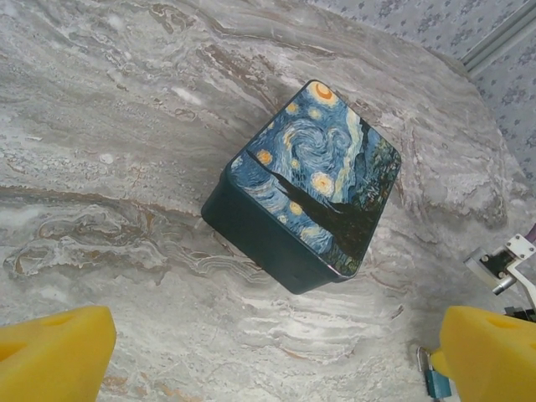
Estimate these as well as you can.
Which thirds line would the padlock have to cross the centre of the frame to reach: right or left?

left

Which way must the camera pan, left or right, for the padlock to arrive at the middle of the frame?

right

